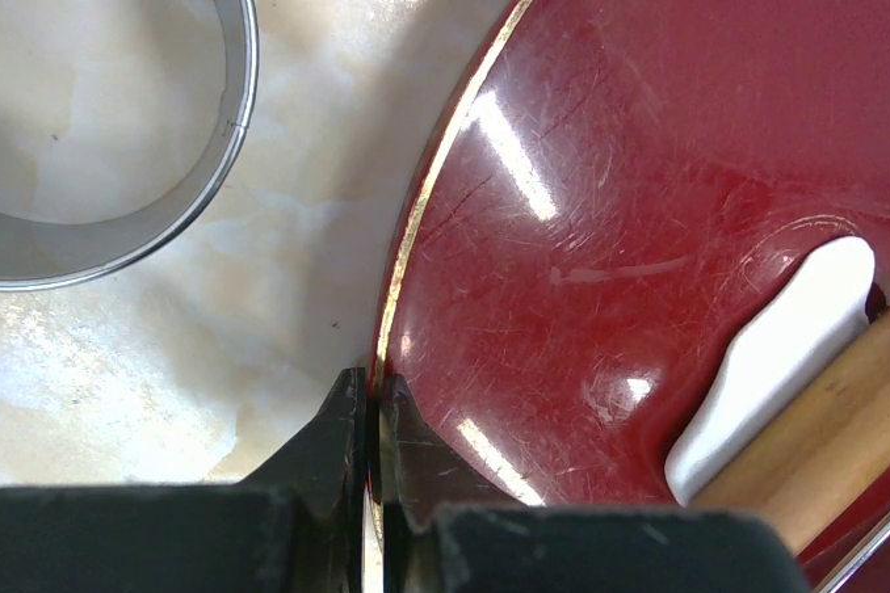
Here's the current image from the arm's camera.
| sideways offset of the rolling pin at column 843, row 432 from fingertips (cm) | 14.5 to the right |
